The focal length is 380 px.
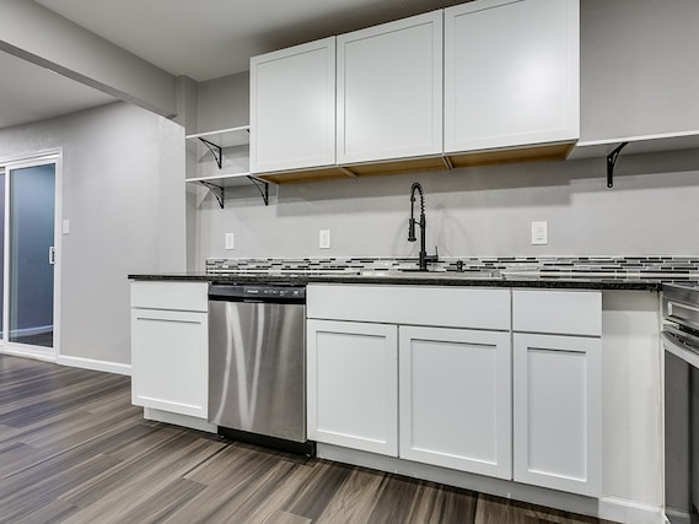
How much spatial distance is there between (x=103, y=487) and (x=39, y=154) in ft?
11.6

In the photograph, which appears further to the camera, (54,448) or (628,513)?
(54,448)

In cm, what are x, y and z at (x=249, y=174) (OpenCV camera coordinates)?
(-60, -53, 234)

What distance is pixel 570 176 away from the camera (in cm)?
192

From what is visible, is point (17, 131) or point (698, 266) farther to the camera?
point (17, 131)

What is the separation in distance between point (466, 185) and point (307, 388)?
1.36 m

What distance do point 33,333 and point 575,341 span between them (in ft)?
16.1

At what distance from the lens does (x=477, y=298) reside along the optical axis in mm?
1479

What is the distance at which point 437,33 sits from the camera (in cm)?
185

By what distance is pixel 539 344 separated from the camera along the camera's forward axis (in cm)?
140

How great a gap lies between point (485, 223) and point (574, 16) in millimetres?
990

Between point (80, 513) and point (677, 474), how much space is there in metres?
2.11

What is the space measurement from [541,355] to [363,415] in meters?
0.78

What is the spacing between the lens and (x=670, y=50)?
1746 mm

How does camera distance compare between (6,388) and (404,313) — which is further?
(6,388)

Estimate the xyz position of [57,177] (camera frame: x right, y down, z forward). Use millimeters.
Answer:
(-2745, -796, 3679)

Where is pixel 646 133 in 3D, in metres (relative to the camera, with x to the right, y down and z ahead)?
(1.40, -0.61, 1.77)

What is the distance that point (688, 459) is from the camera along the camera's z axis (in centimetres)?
115

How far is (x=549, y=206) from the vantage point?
1.96 meters

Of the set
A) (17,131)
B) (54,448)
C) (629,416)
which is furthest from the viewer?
(17,131)

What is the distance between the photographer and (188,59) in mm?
2579

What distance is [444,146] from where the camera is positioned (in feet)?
6.15

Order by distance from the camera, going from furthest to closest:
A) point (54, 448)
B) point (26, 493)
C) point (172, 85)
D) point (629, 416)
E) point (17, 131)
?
point (17, 131) > point (172, 85) > point (54, 448) > point (26, 493) > point (629, 416)
